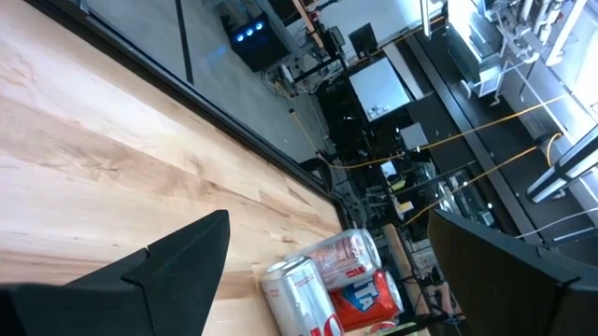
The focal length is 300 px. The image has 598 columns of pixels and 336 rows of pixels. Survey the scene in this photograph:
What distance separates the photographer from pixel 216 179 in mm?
360

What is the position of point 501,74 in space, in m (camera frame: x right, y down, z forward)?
(2.311, -1.123, 3.473)

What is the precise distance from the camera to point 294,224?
518mm

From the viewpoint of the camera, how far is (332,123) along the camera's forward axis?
374.8 centimetres

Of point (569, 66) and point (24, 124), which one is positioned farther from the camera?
point (569, 66)

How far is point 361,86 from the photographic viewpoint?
3.635 meters

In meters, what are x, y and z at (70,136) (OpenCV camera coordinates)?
(-0.164, -0.024, 0.213)

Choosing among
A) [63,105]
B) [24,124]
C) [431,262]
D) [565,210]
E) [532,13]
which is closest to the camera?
[24,124]

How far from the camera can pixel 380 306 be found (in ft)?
1.244

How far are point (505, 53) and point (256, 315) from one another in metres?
4.065

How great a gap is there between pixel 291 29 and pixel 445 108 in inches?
81.53

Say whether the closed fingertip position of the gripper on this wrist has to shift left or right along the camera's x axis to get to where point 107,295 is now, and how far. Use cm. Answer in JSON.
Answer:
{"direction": "left", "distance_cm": 4.2}

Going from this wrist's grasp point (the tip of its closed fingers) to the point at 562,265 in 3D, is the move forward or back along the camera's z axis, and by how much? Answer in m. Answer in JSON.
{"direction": "back", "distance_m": 0.045}

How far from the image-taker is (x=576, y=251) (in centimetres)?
303.6

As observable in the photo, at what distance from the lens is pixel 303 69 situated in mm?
3527

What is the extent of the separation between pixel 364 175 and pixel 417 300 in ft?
6.459

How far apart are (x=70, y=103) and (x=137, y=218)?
99 mm

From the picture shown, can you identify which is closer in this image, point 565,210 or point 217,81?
point 217,81

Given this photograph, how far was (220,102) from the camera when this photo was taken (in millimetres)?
2100

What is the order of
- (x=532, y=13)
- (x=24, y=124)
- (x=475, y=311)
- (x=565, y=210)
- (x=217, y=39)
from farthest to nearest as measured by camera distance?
(x=565, y=210) > (x=532, y=13) > (x=217, y=39) > (x=24, y=124) > (x=475, y=311)

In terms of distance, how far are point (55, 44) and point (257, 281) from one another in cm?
29.1

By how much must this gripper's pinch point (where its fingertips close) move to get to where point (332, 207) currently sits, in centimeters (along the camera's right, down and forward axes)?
(6.9, 7.6, 68.2)

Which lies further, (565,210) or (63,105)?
(565,210)

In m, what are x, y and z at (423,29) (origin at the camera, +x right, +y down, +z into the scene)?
(1.539, -1.788, 3.790)

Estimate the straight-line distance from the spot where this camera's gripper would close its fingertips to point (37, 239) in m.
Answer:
0.174

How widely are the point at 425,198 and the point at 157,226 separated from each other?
11.384ft

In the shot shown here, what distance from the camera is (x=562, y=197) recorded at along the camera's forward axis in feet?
10.349
